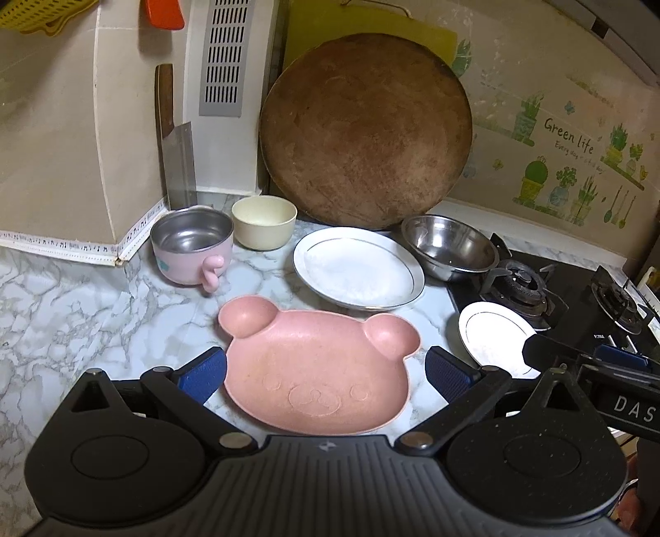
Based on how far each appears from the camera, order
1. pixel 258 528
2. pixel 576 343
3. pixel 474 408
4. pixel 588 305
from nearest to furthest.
pixel 258 528 < pixel 474 408 < pixel 576 343 < pixel 588 305

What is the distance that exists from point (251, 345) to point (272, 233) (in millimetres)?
202

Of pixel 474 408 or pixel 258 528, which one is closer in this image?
pixel 258 528

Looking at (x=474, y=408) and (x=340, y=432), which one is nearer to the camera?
(x=474, y=408)

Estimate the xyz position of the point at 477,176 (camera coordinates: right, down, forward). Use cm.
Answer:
(36.5, -23.7, 65.6)

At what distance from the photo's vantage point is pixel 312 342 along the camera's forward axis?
36.3 cm

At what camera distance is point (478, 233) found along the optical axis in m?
0.558

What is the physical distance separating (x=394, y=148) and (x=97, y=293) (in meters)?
0.539

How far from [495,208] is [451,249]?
263 mm

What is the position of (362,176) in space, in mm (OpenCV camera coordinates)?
(67, -176, 537)

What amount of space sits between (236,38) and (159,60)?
0.136 m

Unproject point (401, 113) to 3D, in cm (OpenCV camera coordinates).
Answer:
(12.8, -26.9, 45.8)

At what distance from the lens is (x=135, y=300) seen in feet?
1.231

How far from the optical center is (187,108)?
1.485 feet

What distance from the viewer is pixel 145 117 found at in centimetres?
34.3

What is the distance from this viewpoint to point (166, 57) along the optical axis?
33.6 cm

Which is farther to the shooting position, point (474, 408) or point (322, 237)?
point (322, 237)

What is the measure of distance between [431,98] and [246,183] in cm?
36.6

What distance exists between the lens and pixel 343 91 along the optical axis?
0.434 m

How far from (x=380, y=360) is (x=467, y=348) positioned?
0.120 metres

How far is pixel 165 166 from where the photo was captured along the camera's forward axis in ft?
1.361

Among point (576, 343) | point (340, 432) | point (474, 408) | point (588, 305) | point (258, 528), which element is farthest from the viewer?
point (588, 305)

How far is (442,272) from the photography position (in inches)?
19.05
